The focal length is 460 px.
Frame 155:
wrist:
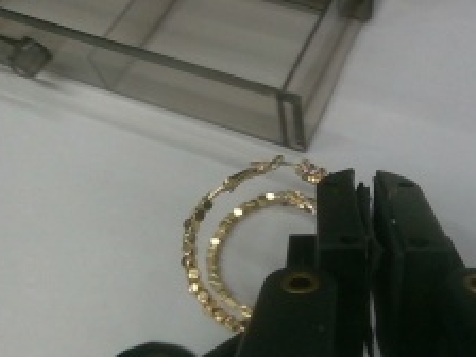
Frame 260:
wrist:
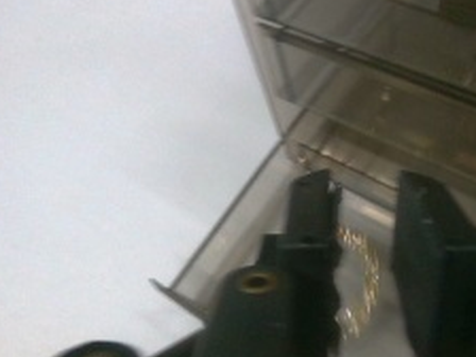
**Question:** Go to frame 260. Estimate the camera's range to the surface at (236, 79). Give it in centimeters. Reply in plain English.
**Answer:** Around 21.8 centimeters.

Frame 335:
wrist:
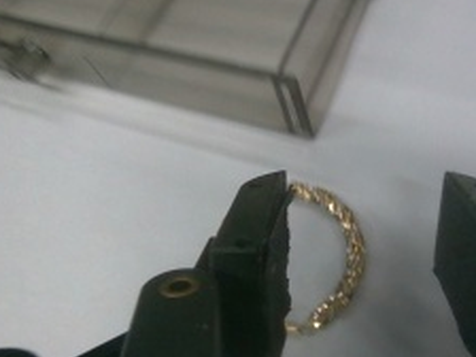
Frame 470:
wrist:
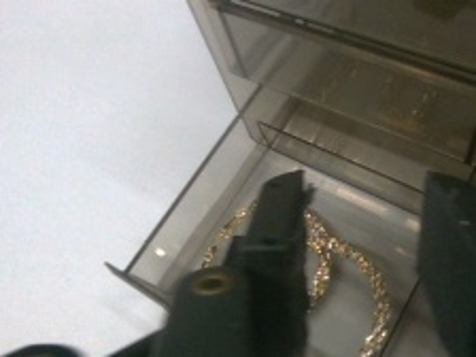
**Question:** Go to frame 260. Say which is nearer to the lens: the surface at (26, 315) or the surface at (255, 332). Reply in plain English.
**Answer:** That would be the surface at (255, 332).

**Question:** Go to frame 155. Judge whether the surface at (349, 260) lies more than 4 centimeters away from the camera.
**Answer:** Yes

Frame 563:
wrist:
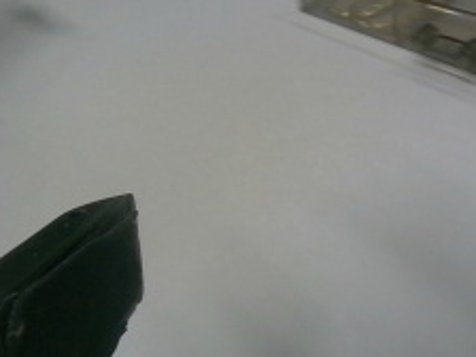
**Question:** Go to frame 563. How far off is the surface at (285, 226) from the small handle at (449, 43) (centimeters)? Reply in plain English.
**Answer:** It's about 11.0 centimeters.

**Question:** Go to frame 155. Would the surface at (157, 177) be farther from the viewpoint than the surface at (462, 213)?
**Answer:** Yes

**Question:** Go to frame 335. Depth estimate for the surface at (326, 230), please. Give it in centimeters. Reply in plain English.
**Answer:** 13.2 centimeters, roughly.

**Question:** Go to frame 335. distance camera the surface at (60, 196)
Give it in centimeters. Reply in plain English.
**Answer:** Maybe 16.3 centimeters.

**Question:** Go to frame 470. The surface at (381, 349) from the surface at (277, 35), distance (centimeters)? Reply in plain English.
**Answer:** Close to 9.6 centimeters.

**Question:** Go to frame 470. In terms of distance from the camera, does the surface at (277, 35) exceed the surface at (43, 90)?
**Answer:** No

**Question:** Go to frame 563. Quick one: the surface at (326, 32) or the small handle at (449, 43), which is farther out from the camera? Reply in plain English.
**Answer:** the surface at (326, 32)

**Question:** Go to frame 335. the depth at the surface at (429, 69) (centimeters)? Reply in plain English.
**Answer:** Approximately 14.8 centimeters.

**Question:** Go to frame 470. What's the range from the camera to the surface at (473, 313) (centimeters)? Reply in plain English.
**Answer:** 6.5 centimeters, roughly.

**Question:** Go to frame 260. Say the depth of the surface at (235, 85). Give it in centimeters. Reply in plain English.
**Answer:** The surface at (235, 85) sits about 21.6 centimeters away.

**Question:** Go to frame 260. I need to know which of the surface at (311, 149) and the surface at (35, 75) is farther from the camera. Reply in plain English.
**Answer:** I think the surface at (35, 75).

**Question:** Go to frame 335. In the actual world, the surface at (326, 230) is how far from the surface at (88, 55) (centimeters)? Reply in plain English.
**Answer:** I get 9.7 centimeters.

